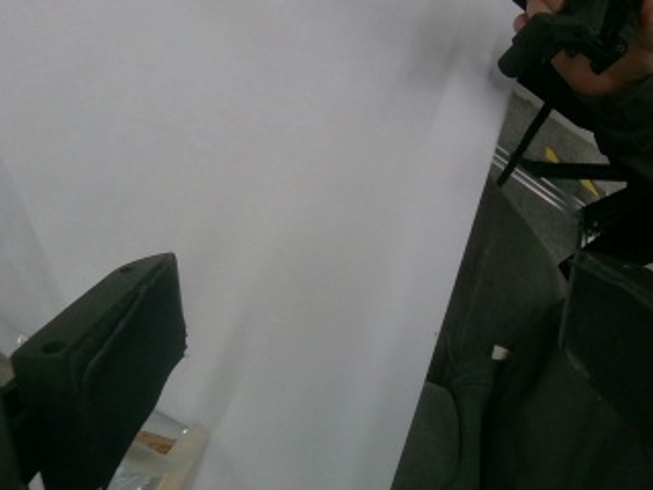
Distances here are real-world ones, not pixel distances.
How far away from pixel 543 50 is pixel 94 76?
283 millimetres

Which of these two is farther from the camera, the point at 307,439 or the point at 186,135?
the point at 186,135

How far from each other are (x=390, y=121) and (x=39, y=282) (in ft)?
0.852

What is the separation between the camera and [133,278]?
0.079m

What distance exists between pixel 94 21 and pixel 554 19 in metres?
0.285

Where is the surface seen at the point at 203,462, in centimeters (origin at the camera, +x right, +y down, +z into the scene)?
(-6.1, 10.7, 21.6)

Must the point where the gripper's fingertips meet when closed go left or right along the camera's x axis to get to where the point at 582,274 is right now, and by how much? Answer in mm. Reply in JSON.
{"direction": "right", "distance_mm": 40}

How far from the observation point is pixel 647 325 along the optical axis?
71 millimetres

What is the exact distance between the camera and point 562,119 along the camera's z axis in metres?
1.593

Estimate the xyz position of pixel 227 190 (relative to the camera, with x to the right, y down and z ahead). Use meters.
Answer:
(-0.061, -0.033, 0.273)

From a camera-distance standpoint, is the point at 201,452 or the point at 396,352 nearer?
the point at 201,452

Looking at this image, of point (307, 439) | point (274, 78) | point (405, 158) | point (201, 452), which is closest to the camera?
point (201, 452)

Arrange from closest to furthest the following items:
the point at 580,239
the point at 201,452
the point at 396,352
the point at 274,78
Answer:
the point at 201,452, the point at 396,352, the point at 274,78, the point at 580,239

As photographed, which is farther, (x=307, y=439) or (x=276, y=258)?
(x=276, y=258)

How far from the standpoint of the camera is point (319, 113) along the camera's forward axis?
1.060 ft

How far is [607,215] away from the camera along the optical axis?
140.2 centimetres

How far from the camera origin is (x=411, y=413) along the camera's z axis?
0.271 meters

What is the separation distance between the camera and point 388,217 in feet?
1.036

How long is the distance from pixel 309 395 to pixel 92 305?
195mm

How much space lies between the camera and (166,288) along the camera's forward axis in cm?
8.4

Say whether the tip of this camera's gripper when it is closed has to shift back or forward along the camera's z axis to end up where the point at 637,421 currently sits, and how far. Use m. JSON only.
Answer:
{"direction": "back", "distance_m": 0.041}

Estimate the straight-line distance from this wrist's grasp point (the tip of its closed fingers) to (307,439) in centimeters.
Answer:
16.1

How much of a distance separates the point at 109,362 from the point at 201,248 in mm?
193

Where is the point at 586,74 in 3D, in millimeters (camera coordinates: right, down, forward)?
(221, -145, 372)

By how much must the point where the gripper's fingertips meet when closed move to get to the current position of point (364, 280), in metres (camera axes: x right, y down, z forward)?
(0.014, 0.016, 0.177)

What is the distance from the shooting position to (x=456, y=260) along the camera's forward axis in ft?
1.072

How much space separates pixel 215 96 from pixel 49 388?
26.4 cm
